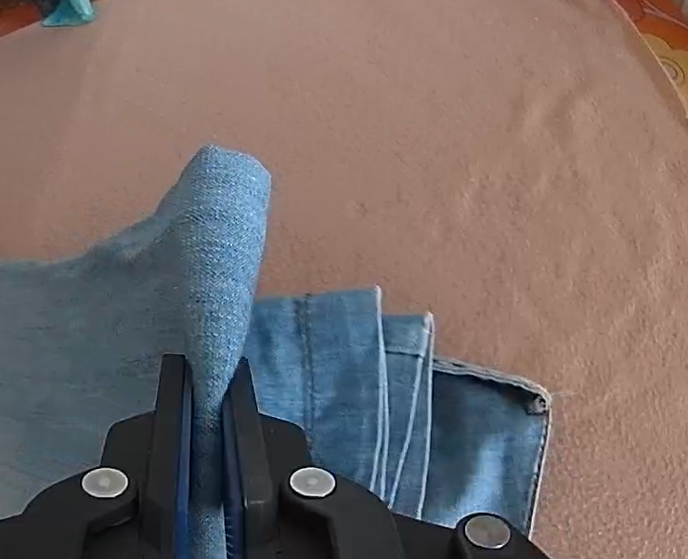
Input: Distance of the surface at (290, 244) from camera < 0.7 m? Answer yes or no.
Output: yes
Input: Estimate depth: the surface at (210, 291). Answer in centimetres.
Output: 11.8
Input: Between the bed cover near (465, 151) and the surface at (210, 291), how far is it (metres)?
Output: 0.220
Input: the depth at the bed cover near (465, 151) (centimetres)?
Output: 30.3
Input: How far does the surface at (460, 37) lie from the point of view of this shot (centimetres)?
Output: 34.2
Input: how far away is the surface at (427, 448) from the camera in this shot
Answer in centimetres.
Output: 19.3
